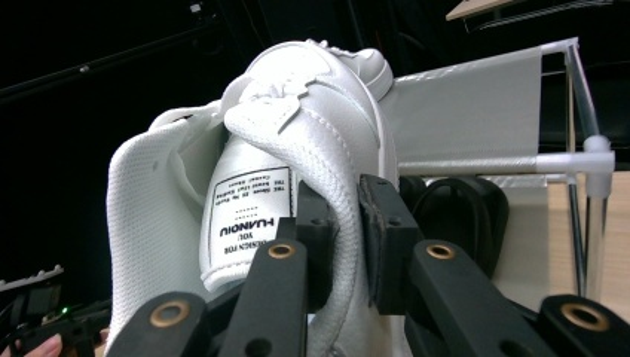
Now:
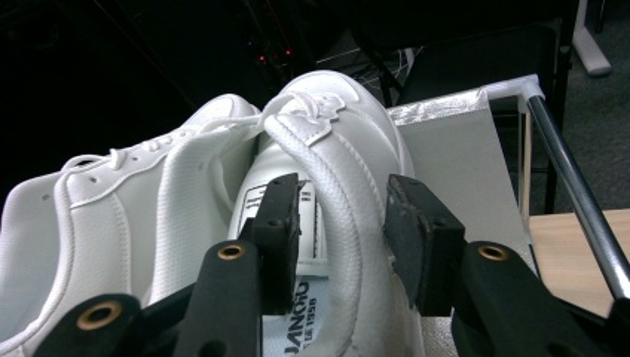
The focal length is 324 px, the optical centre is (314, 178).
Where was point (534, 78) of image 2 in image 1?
[575, 38]
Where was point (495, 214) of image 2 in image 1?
[525, 86]
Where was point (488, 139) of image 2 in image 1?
[533, 64]
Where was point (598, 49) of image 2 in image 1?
out of view
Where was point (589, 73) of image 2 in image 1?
out of view
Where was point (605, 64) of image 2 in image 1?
out of view
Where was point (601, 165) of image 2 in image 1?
out of view
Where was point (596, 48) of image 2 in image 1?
out of view
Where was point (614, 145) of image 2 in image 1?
out of view
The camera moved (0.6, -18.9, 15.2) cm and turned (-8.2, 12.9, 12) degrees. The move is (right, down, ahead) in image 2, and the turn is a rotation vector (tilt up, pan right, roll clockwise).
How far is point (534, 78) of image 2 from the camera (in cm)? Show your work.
Same point in image 1: (575, 38)
Lens distortion: small
With the camera's turn undone = (575, 38) rotated by (8.2, -12.9, -12) degrees = (452, -40)
Parallax in y = -40 - 78 = -118 px
Pixels from centre = -40 - 178 = -218 px
Depth = (focal length * move down - pixels from centre * move ahead) / parallax = (324 * (-18.9) - (-218) * 15.2) / (-118) = (-6123.6 - (-3313.6)) / (-118) = -2810 / (-118) = 23.8 cm
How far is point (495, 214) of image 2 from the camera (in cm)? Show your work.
Same point in image 1: (525, 86)
Lens distortion: small
With the camera's turn undone = (525, 86) rotated by (8.2, -12.9, -12) degrees = (416, 13)
Parallax in y = 13 - 214 = -201 px
Pixels from centre = 13 - 178 = -165 px
Depth = (focal length * move down - pixels from centre * move ahead) / parallax = (324 * (-18.9) - (-165) * 15.2) / (-201) = (-6123.6 - (-2508)) / (-201) = -3615.6 / (-201) = 18.0 cm
